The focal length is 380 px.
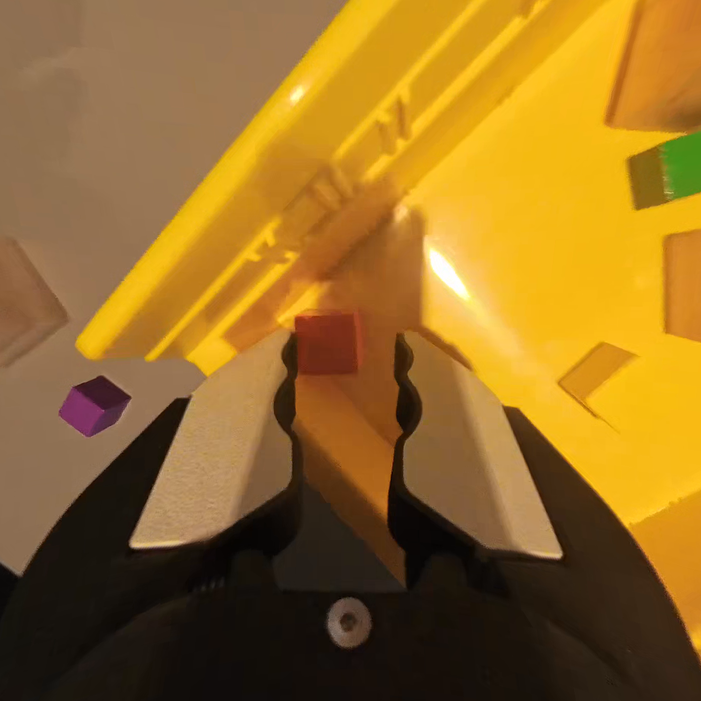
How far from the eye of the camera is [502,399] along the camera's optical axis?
17.5 cm

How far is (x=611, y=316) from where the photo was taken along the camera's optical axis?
0.528 feet

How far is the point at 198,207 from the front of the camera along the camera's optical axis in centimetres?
7.5

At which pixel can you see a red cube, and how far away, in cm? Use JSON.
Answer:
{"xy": [328, 343], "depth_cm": 15.4}

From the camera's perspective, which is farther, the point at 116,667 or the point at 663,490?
the point at 663,490

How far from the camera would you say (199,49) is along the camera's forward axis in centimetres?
16.4

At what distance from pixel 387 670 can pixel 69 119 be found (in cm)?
24.1

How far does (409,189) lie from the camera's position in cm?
15.9

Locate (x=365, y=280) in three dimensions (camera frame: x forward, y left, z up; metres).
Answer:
(0.173, -0.007, 0.032)

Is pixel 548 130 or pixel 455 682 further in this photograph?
pixel 548 130

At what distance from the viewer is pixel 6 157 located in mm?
187

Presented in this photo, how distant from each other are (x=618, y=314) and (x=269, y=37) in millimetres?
186

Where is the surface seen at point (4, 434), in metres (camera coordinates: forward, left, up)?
(0.226, 0.210, -0.051)

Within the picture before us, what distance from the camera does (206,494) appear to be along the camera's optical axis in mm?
68

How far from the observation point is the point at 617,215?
0.15 meters

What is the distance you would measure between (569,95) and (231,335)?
158mm

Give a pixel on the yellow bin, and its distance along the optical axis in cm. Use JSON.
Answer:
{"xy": [529, 249], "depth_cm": 16.0}

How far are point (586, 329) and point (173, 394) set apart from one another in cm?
20.4

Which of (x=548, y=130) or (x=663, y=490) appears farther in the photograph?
(x=663, y=490)
